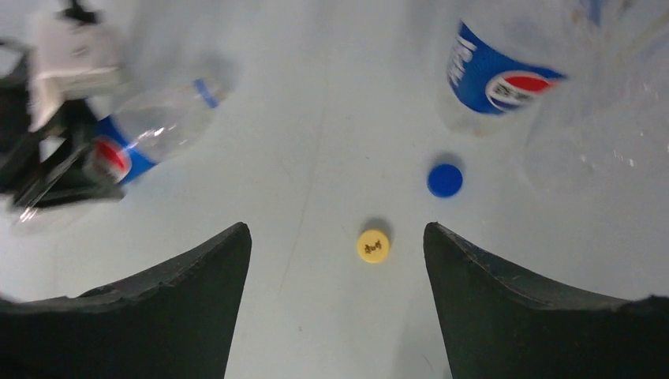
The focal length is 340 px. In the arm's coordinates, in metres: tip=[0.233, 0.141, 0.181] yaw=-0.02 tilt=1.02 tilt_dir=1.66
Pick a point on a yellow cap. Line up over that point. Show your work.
Yellow cap: pixel (372, 241)
Where the gripper would land: (370, 232)
Gap right in the picture ≈ 0.002 m
Gap up in the picture ≈ -0.008 m
Picture right, in the arm's axes = (cos(yaw), sin(yaw)) = (cos(-0.02), sin(-0.02)) = (1.000, -0.020)
Picture up, in the arm's axes = (-sin(yaw), cos(yaw)) = (0.020, 1.000)
Move = gap right * picture right + gap up * picture up = 0.002 * (1.000, -0.020) + (-0.008) * (0.020, 1.000) = (0.002, -0.008) m
Goal = tip + move = (0.233, 0.141) + (0.002, -0.008) = (0.235, 0.133) m
Distance to move = sqrt(0.002^2 + (-0.008)^2) = 0.008 m
Already lined up (within 0.02 m)? 0.008 < 0.02, so yes
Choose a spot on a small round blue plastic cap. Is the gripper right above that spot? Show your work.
Small round blue plastic cap: pixel (444, 179)
Where the gripper would land: (370, 232)
Gap right in the picture ≈ 0.066 m
Gap up in the picture ≈ 0.044 m
Picture right, in the arm's axes = (cos(yaw), sin(yaw)) = (cos(-0.02), sin(-0.02)) = (1.000, -0.020)
Picture up, in the arm's axes = (-sin(yaw), cos(yaw)) = (0.020, 1.000)
Move = gap right * picture right + gap up * picture up = 0.066 * (1.000, -0.020) + 0.044 * (0.020, 1.000) = (0.067, 0.043) m
Goal = tip + move = (0.233, 0.141) + (0.067, 0.043) = (0.300, 0.184) m
Distance to move = sqrt(0.067^2 + 0.043^2) = 0.080 m
Lined up (within 0.02 m)? 0.080 >= 0.02, so no
